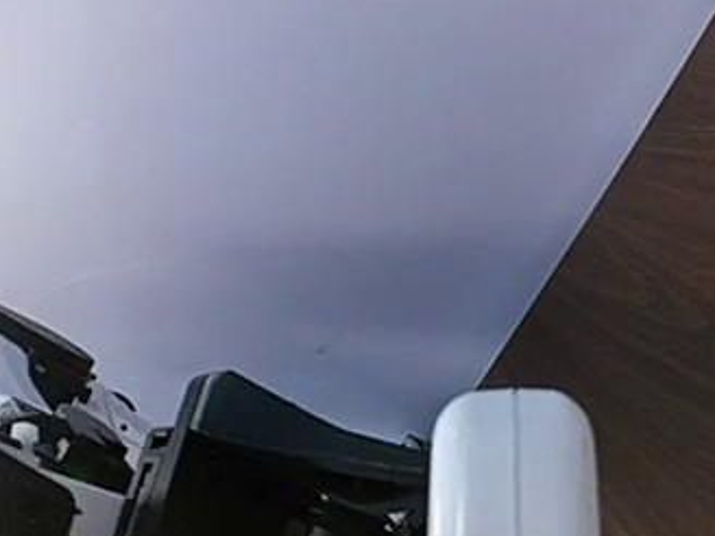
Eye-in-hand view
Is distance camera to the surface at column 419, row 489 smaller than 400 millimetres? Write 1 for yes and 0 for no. 1
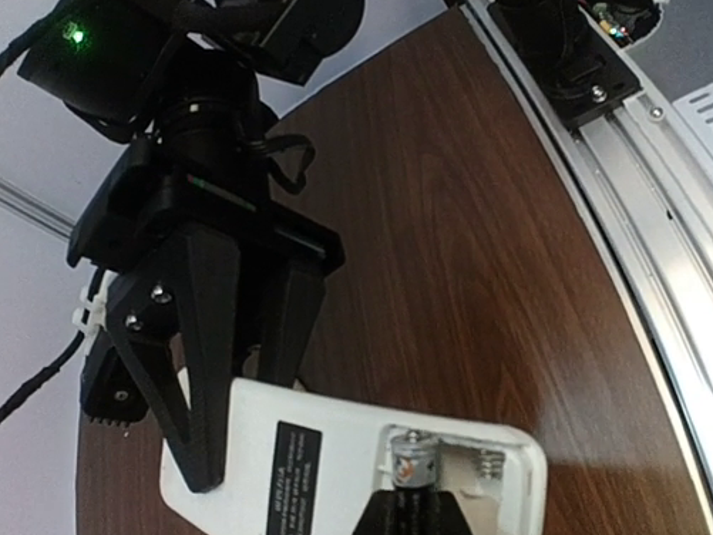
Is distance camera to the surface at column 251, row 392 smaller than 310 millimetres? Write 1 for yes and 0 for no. 1
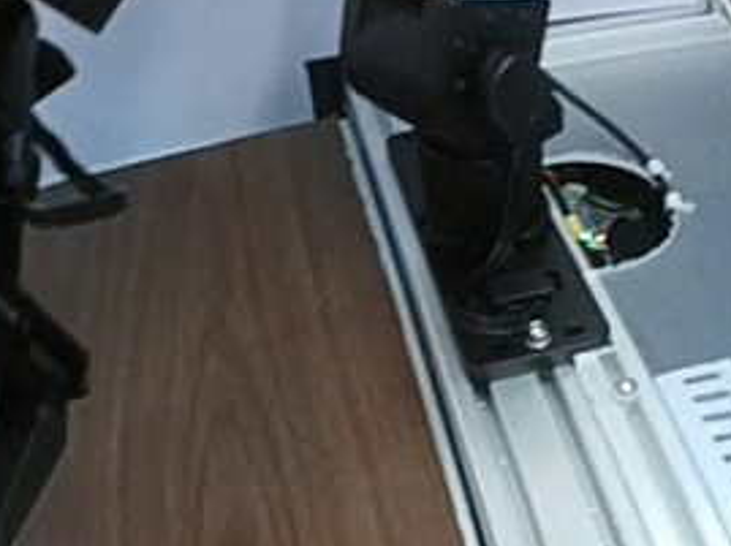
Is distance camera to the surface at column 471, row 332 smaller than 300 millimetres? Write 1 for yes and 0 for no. 0
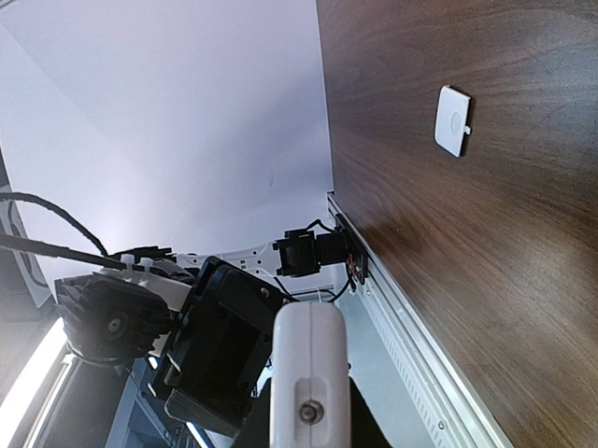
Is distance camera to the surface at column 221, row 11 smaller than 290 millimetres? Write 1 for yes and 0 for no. 0
